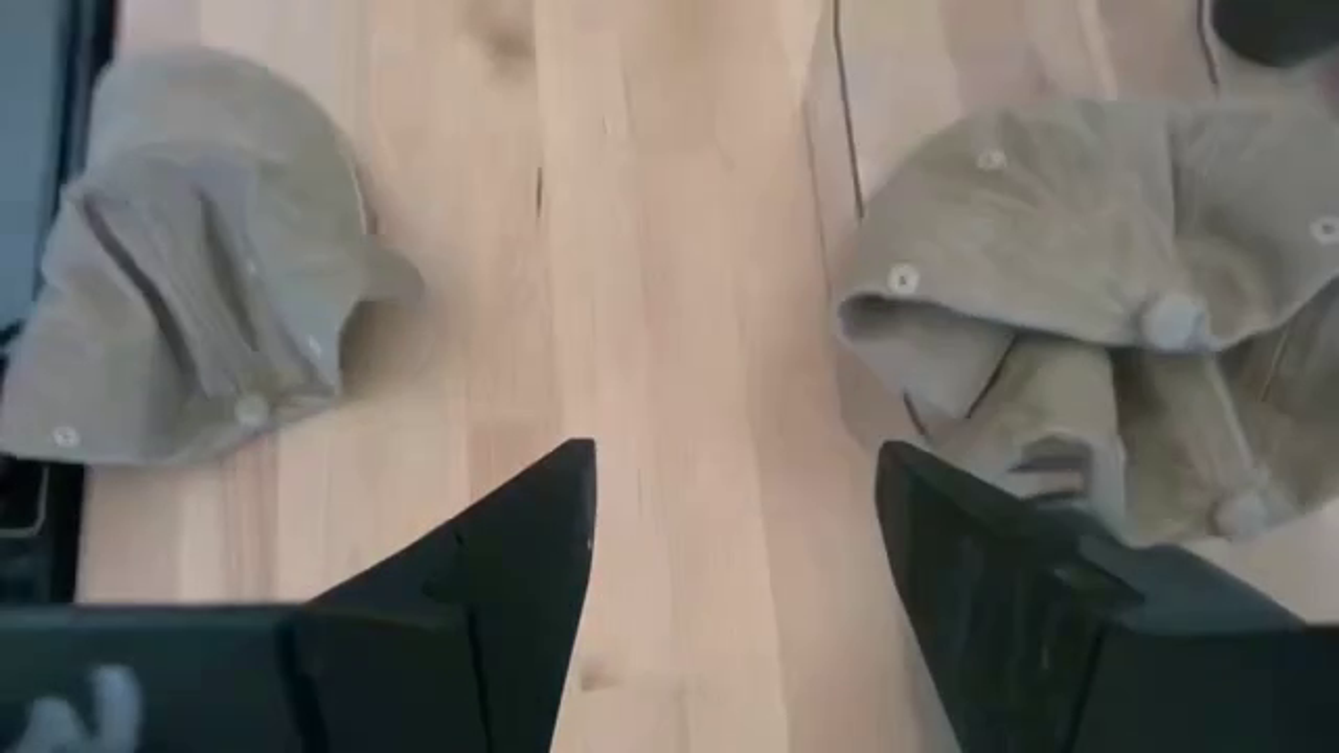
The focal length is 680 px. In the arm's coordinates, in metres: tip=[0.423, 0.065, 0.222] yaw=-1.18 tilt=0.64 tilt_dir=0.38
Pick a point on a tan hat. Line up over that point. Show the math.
Tan hat: pixel (216, 262)
Spot straight below the gripper: (684, 541)
Error right in the image ≈ -0.217 m
Error up in the image ≈ 0.123 m
Image right, in the arm's axes = (cos(yaw), sin(yaw)) = (cos(-1.18), sin(-1.18)) = (0.381, -0.925)
Image up, in the arm's axes = (-sin(yaw), cos(yaw)) = (0.925, 0.381)
Move = error right × image right + error up × image up = -0.217 × (0.381, -0.925) + 0.123 × (0.925, 0.381) = (0.031, 0.248) m
Goal = tip + move = (0.423, 0.065) + (0.031, 0.248) = (0.454, 0.313) m
Distance to move = √(0.031² + 0.248²) = 0.250 m
Already lined up (within 0.02 m)? 0.250 ≥ 0.02, so no
